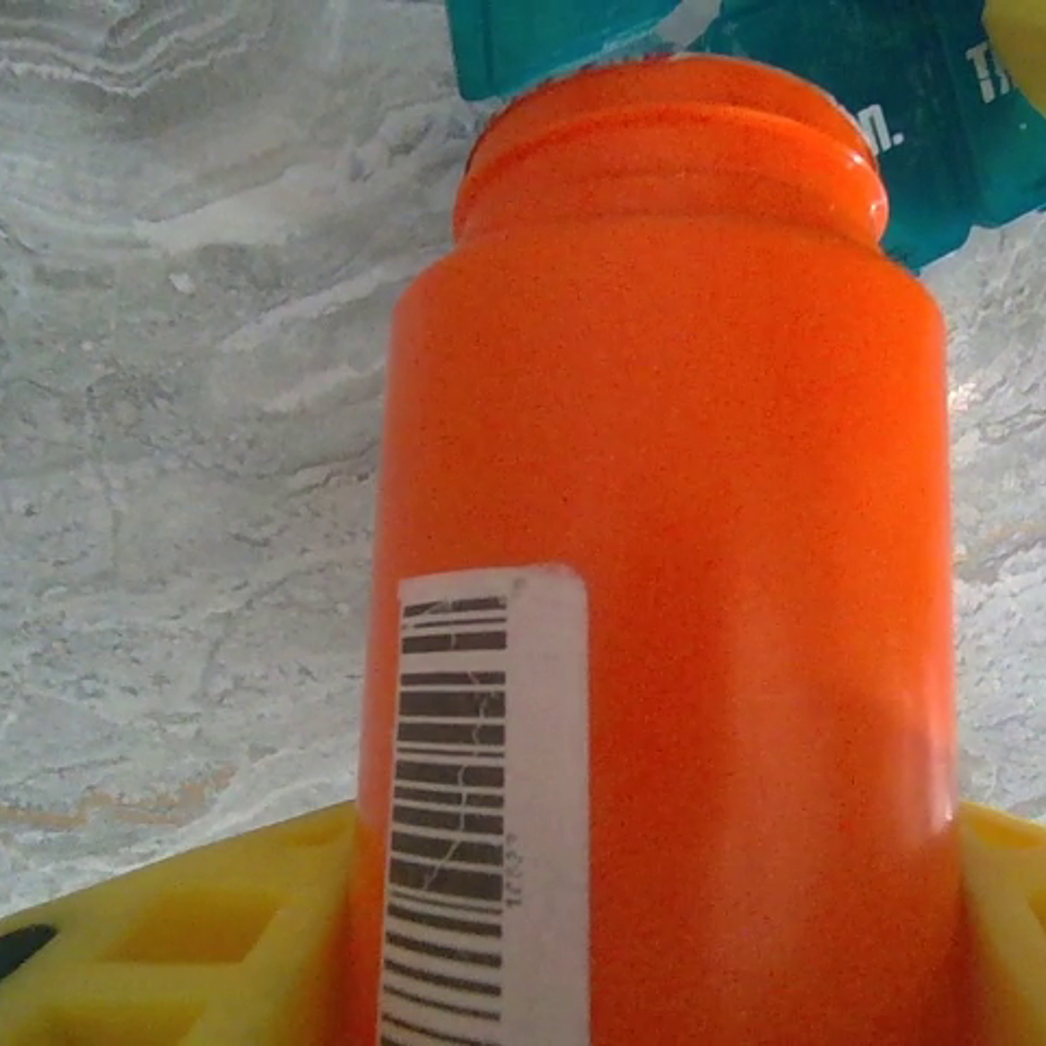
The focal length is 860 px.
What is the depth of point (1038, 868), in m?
0.076
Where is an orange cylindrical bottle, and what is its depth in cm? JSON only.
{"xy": [659, 805], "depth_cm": 5.7}
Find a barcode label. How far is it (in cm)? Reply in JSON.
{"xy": [484, 959], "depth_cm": 5.7}
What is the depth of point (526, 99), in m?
0.071
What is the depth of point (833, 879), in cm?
5.9
